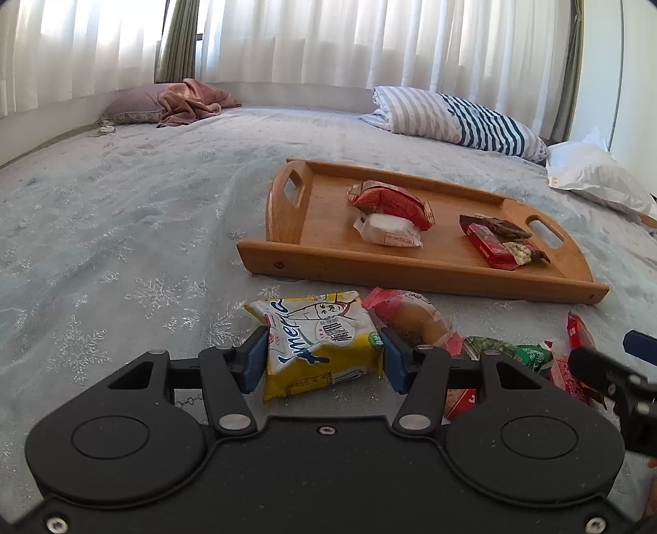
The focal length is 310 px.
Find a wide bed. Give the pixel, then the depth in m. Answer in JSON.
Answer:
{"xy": [122, 196], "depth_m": 0.316}

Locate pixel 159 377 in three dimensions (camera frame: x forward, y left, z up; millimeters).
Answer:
(75, 49, -35)

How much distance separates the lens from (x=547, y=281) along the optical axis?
0.223 meters

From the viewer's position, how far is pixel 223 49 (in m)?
1.324

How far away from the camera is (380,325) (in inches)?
6.31

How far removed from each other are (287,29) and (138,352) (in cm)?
170.6

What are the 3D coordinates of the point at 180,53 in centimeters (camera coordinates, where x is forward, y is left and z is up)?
(117.4, 75.2, 104.9)

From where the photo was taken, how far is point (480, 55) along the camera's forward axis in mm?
1295

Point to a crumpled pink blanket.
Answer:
(193, 100)

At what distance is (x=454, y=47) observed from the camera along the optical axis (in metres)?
1.286

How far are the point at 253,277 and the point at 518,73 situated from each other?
194.3cm

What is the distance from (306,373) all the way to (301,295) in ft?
0.276

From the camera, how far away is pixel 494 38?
4.017ft

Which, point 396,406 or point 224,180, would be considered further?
point 224,180

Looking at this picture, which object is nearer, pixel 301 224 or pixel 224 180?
pixel 301 224

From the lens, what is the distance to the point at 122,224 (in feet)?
0.804

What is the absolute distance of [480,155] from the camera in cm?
99.7

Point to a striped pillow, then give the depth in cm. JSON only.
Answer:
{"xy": [456, 118], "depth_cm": 112.2}

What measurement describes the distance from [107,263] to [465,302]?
0.286m

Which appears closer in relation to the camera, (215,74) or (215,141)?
(215,141)
